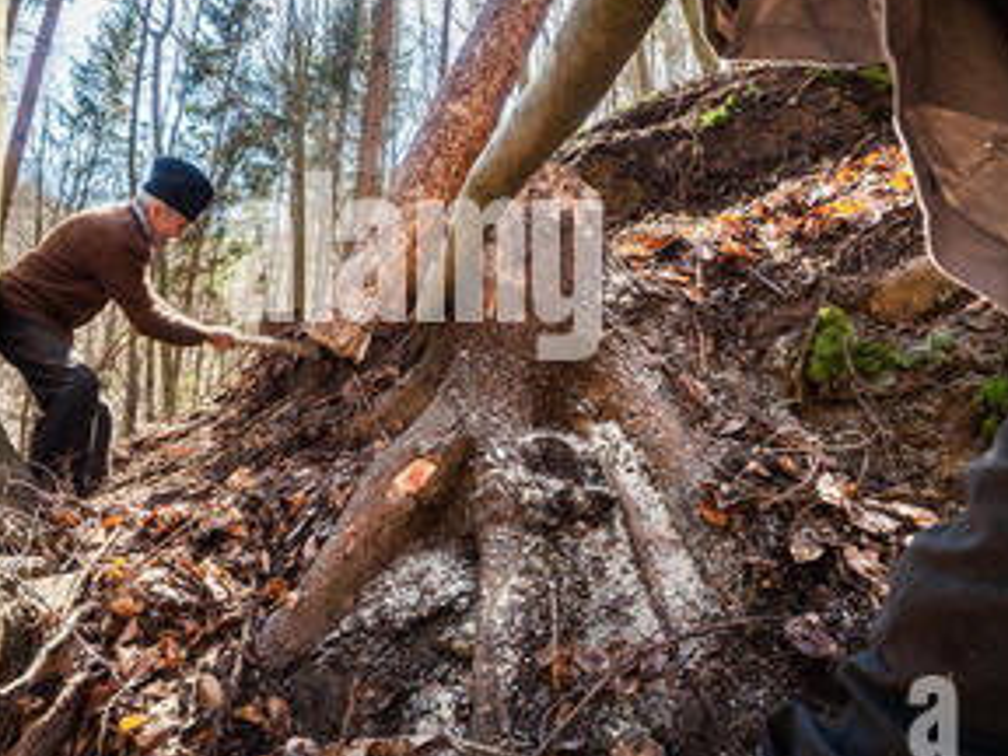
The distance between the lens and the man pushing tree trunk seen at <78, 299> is 8.6 ft.
